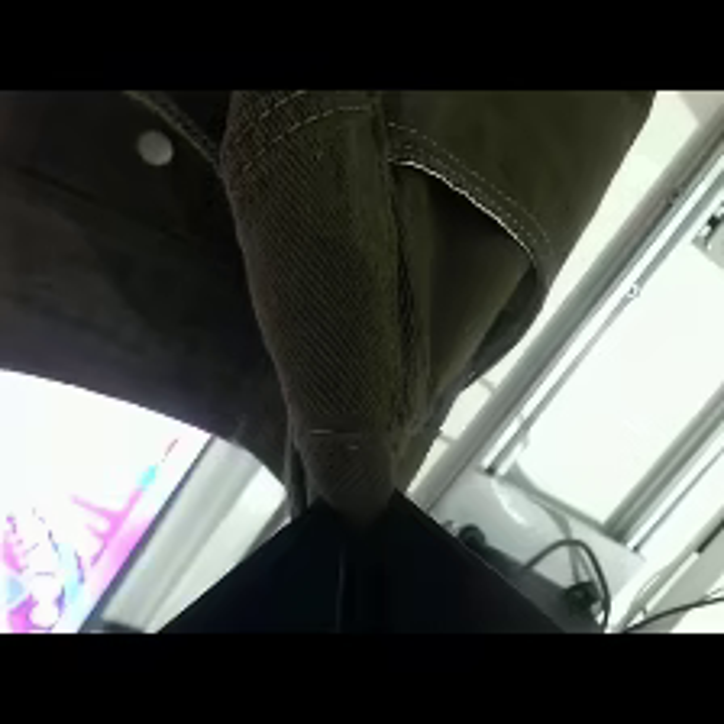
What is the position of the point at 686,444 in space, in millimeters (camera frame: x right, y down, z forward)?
(226, 45, 502)

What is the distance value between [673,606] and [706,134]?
33.4 centimetres

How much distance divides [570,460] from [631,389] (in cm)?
5.7

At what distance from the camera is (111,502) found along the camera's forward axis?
44.0 centimetres

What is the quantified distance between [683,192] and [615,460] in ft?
0.556

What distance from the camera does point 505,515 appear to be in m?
0.483

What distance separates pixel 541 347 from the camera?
0.450 m

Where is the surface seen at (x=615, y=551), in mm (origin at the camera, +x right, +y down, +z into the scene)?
(186, 118, 517)

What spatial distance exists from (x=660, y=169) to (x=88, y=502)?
14.34 inches

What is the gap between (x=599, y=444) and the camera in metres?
0.485

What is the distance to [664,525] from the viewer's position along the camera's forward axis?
524 mm

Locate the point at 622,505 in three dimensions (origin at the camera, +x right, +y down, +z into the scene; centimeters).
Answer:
(18.8, 8.7, 51.0)

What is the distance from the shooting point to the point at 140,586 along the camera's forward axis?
0.470m

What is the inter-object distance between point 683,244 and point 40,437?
371 mm

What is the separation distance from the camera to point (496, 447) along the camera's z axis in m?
0.465

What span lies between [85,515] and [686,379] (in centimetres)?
36.8

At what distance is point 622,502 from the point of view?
0.510 m

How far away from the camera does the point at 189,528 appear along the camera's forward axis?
45.8cm
